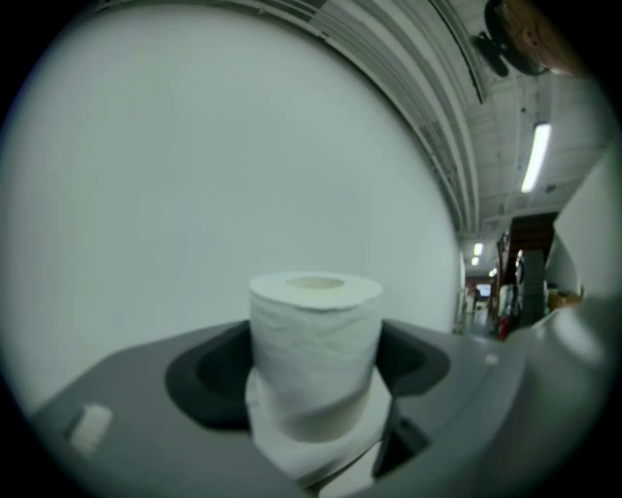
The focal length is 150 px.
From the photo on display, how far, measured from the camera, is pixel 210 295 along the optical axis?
186 millimetres

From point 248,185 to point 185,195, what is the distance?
0.103 metres

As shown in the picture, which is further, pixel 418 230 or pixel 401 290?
pixel 418 230

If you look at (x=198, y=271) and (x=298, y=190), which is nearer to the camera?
(x=198, y=271)

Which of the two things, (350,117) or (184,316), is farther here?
(350,117)

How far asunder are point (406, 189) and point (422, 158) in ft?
2.958

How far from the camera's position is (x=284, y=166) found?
269 millimetres

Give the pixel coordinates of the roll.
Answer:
(316,340)

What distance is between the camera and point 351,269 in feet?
1.160

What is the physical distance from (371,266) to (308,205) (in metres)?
0.251

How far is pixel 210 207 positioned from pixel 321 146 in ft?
0.987

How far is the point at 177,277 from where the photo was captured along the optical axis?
0.530 feet

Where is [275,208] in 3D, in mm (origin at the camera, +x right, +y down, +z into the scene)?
(-66, -72, 254)

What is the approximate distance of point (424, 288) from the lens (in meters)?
0.702

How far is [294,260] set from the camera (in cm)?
27.0

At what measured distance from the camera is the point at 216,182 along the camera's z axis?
7.82 inches

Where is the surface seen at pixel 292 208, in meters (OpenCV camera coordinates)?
(-0.039, -0.077, 0.273)

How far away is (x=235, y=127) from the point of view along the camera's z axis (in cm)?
21.4
